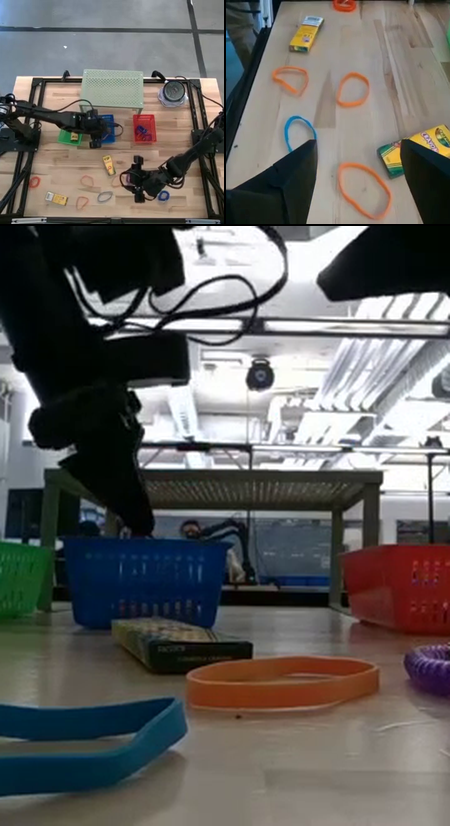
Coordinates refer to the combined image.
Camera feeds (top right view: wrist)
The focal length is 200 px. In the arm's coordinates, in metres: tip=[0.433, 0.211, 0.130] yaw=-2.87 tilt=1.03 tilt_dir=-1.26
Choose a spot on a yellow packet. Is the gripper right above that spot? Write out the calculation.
Yellow packet: at (443, 141)
Where the gripper would land: (361, 206)
Error right in the picture ~ 0.104 m
Error up in the picture ~ 0.072 m
Picture right, in the arm's axes = (cos(yaw), sin(yaw)) = (cos(-2.87), sin(-2.87)) = (-0.963, -0.268)
Picture up, in the arm's axes = (-sin(yaw), cos(yaw)) = (0.268, -0.963)
Move = error right * picture right + error up * picture up = 0.104 * (-0.963, -0.268) + 0.072 * (0.268, -0.963) = (-0.081, -0.097) m
Target = tip + move = (0.433, 0.211) + (-0.081, -0.097) = (0.352, 0.114) m
Length of the move = sqrt((-0.081)**2 + (-0.097)**2) = 0.126 m
Lined up (within 0.02 m)? 0.126 >= 0.02, so no
